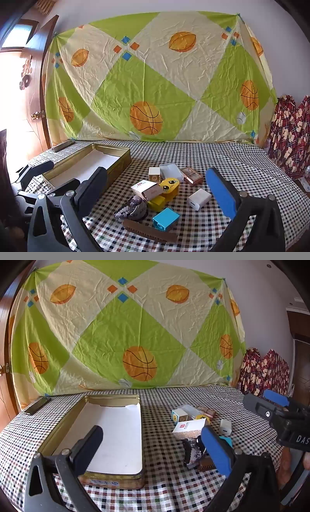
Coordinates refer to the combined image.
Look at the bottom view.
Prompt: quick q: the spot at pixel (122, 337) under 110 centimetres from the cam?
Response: yep

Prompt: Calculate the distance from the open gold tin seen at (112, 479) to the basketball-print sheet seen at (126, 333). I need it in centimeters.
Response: Approximately 48.7 centimetres.

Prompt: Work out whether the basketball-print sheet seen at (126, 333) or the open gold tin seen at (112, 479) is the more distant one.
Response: The basketball-print sheet is farther.

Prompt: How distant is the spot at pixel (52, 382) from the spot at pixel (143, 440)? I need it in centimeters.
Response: It comes to 50.1 centimetres.

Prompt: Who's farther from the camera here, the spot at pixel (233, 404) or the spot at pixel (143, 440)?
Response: It would be the spot at pixel (233, 404).

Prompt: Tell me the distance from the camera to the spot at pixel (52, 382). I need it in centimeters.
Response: 41.4 centimetres, roughly.

